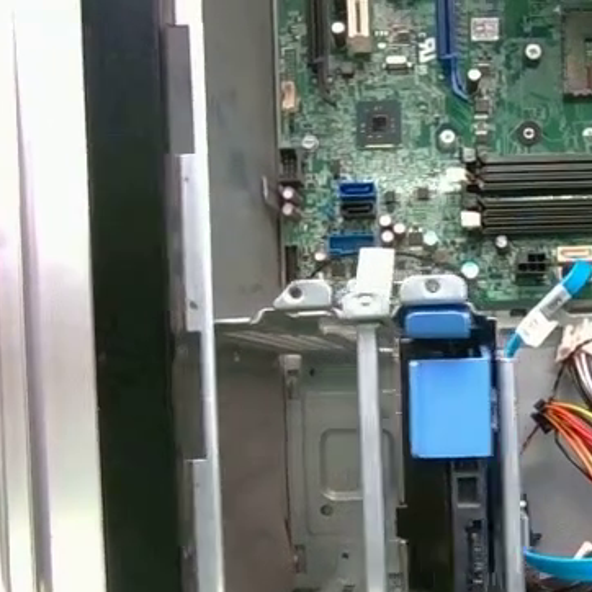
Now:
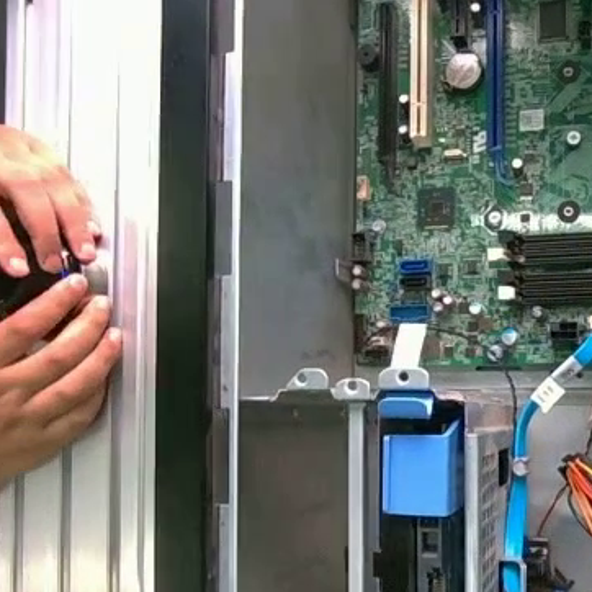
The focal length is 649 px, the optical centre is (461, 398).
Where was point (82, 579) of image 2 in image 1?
out of view
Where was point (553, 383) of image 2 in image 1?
[540, 315]
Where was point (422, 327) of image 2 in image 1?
[389, 252]
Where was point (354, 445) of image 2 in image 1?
[366, 377]
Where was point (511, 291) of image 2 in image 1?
[476, 218]
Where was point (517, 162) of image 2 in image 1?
[474, 73]
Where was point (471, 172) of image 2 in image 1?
[418, 84]
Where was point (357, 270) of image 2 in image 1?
[288, 193]
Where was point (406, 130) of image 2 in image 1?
[343, 28]
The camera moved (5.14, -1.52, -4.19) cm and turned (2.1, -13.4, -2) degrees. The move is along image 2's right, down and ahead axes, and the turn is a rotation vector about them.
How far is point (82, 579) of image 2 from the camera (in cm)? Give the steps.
Same point in image 1: out of view, so can't triangulate
Depth ≈ 42.6 cm
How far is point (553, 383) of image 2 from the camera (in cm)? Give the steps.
Same point in image 1: (540, 315)
Lens distortion: small
Without the rotation = (540, 315) rotated by (-2.1, 13.4, 2) degrees = (704, 341)
Shift in x = 704 - 553 = 151 px
Pixels from centre = 704 - 461 = 243 px
Depth = (focal length * move right - pixels from centre * move ahead) / shift = (649 * 5.14 - 243 * (-4.19)) / 151 = (3335.86 - (-1018.17)) / 151 = 4354.03 / 151 = 28.8 cm
